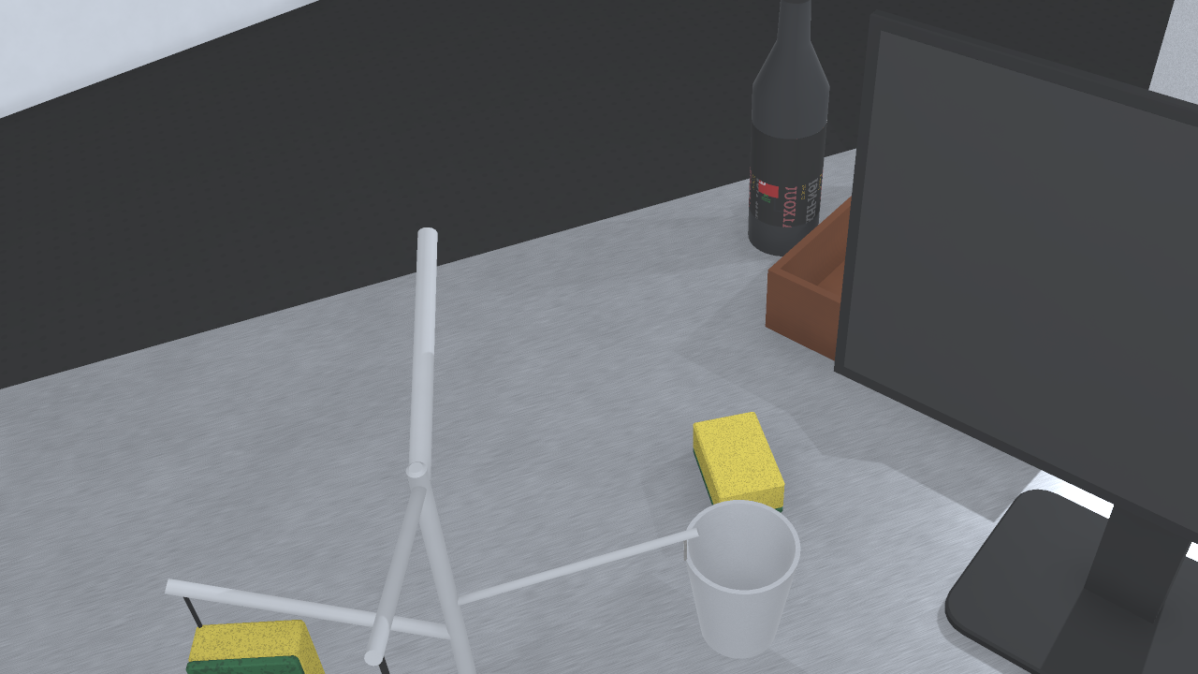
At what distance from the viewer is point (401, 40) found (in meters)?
3.33

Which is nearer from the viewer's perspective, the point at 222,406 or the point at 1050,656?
the point at 1050,656

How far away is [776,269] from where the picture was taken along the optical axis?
115.9cm

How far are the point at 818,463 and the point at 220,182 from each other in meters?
2.17

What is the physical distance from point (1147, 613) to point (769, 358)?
1.338 feet

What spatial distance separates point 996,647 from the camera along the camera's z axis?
36.16 inches

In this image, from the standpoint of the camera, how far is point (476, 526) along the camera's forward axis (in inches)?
41.17

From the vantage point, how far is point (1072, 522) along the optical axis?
3.274 ft

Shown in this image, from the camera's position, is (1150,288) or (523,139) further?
(523,139)

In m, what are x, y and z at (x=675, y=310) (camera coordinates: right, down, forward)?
(0.079, -0.028, 1.236)

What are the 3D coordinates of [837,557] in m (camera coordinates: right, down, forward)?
(0.199, 0.184, 0.999)

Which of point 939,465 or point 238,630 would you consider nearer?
point 238,630

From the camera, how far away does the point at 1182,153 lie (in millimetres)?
682

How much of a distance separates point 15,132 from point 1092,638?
117.48 inches

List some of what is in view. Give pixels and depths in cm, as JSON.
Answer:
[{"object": "sponge", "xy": [737, 461], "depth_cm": 103.2}]

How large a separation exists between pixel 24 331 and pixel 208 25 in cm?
122.2

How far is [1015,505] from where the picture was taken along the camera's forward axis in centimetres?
101.5

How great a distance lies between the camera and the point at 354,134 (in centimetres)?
299.4
